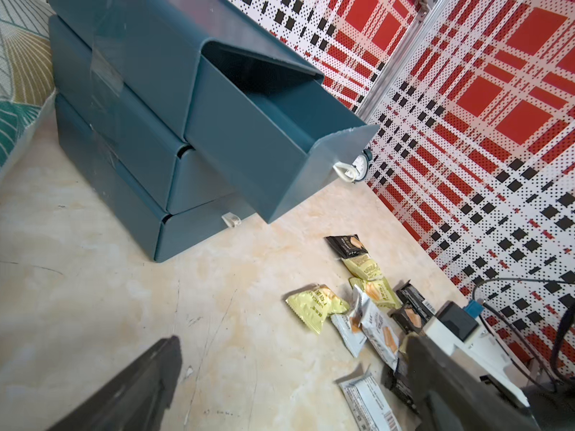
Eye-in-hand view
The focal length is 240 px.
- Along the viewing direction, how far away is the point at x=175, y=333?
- Roughly 9.5 in.
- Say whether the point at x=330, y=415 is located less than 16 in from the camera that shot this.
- Yes.
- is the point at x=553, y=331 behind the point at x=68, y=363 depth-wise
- Yes.
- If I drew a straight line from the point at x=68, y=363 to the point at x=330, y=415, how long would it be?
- They're about 9.6 in apart.
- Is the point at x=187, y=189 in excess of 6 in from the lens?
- Yes.
